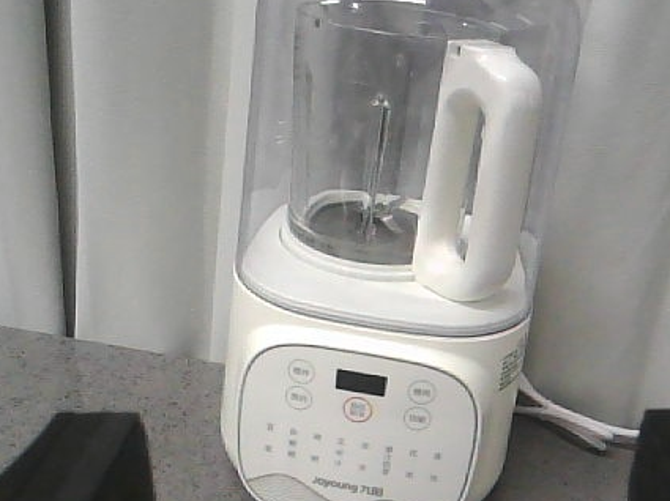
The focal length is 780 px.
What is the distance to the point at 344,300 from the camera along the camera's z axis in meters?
0.468

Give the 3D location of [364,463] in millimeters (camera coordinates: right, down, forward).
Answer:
(19, 132, 482)

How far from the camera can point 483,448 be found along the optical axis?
0.480 meters

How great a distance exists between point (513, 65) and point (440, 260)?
0.130m

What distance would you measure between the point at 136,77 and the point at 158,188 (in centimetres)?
9.1

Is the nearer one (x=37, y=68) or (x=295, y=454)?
(x=295, y=454)

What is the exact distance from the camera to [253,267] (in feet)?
1.634

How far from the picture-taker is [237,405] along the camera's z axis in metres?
0.490

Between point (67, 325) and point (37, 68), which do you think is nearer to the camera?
point (37, 68)

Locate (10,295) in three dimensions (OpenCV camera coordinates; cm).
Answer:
(-28.7, 4.0, 72.2)

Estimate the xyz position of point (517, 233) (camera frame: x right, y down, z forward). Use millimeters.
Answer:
(108, -10, 452)

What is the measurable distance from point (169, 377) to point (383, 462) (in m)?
0.267

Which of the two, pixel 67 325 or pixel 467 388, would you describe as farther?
pixel 67 325

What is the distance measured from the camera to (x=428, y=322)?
0.457 m

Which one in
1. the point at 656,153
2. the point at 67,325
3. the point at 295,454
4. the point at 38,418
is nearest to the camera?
the point at 295,454

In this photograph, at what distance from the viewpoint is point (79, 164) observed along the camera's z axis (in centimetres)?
64.8

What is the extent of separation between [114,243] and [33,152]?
0.097 metres

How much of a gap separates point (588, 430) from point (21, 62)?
53.6 centimetres

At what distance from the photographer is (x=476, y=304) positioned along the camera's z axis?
471mm

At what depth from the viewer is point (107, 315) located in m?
0.710

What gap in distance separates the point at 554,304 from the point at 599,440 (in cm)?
11.6

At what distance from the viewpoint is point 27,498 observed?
8.8cm

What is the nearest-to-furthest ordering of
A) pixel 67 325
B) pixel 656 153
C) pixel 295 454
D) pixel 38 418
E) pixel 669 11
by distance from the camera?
pixel 295 454 < pixel 669 11 < pixel 656 153 < pixel 38 418 < pixel 67 325
